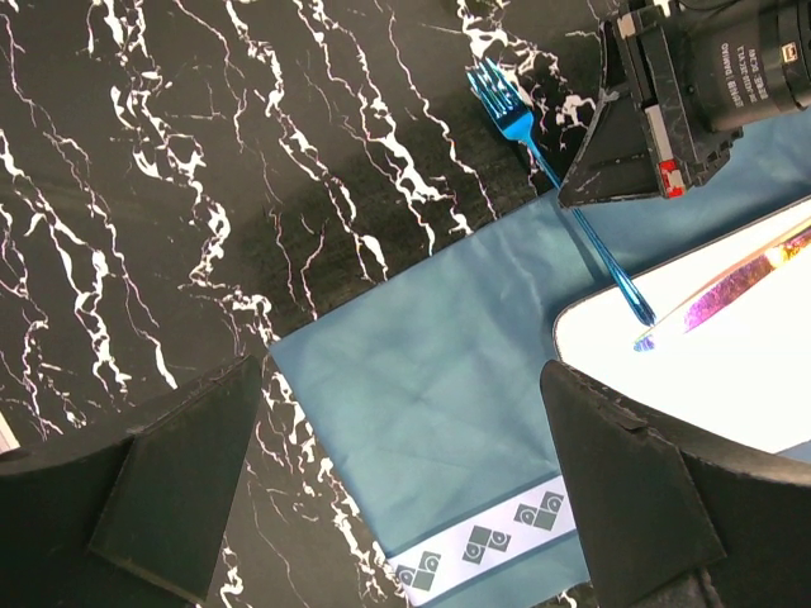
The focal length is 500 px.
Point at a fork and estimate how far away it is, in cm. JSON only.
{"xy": [497, 94], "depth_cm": 36.5}
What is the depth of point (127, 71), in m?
0.388
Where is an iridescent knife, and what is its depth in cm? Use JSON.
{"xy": [778, 252], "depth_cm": 33.9}
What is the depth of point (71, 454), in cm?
7.6
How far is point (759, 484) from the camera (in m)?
0.061
